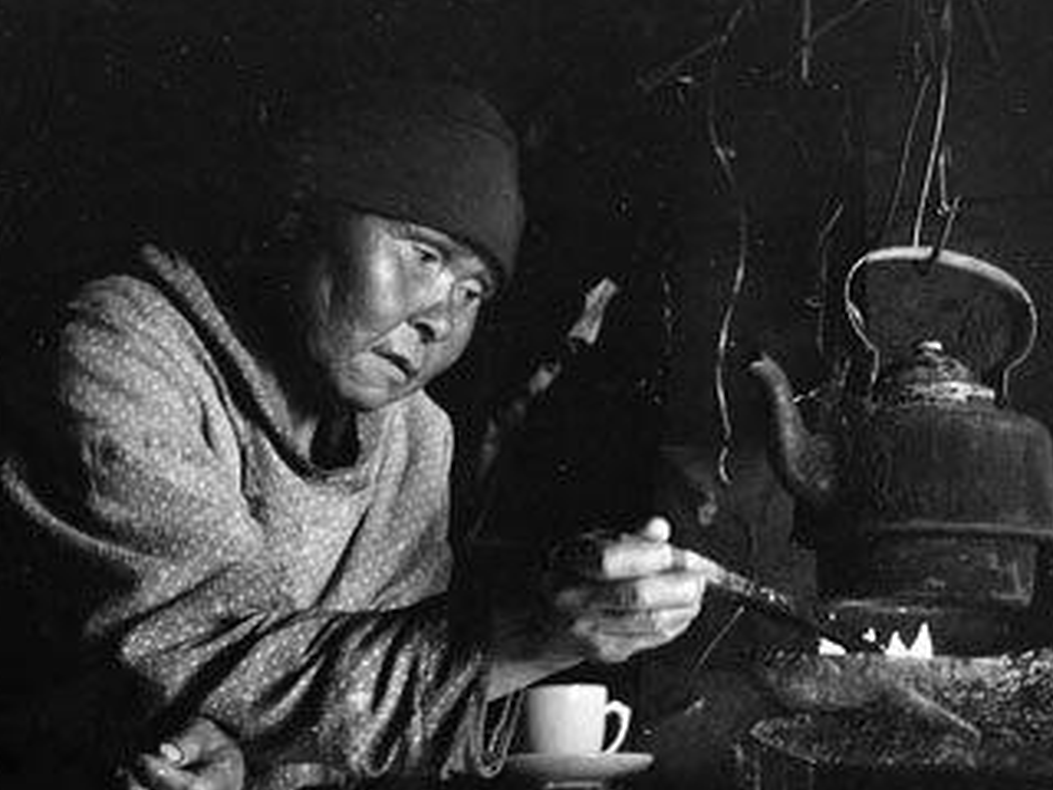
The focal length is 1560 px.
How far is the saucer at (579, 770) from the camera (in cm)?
218.8
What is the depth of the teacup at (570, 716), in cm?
222.7
